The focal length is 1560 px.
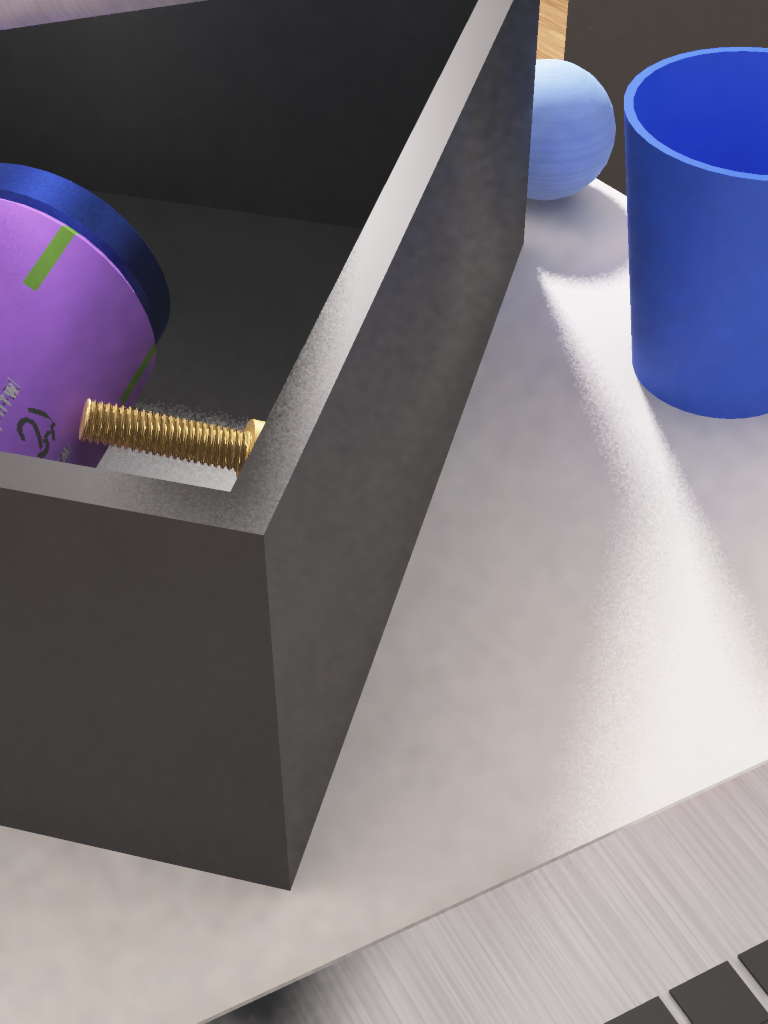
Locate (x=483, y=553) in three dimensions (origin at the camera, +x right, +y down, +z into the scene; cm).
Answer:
(3.0, 1.3, 47.2)

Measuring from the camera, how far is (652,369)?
1.709 ft

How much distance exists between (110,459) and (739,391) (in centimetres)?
20.5

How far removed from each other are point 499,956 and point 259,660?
0.09 metres

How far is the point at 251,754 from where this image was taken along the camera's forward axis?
351 mm

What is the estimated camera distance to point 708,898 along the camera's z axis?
1.208 ft

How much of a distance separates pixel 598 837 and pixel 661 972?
1.56 inches

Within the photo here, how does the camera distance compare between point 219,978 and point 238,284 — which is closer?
point 219,978

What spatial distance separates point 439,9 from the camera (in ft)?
1.75

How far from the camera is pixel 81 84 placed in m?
0.59

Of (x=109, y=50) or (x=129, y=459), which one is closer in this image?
(x=129, y=459)

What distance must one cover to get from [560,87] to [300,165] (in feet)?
0.33

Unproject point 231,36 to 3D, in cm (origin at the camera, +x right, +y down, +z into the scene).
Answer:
(-5.5, -17.0, 56.0)

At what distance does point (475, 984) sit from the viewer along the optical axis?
35.2 cm

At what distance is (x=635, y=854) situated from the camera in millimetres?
377

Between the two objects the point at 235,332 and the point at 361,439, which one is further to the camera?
the point at 235,332

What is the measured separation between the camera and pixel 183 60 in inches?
22.51
